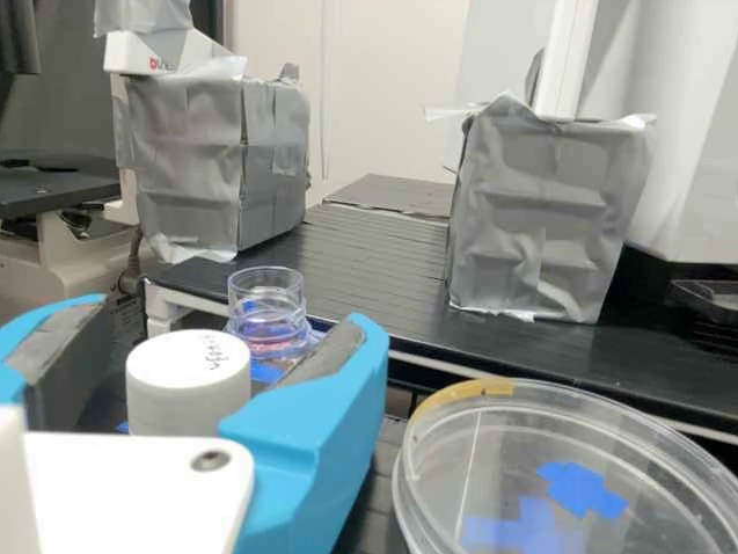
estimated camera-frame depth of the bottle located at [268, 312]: 22.0 cm
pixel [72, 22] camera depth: 90.1 cm
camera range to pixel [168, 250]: 36.6 cm
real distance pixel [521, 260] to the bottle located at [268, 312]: 15.4 cm
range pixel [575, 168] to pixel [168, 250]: 27.4 cm
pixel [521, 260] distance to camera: 29.3 cm
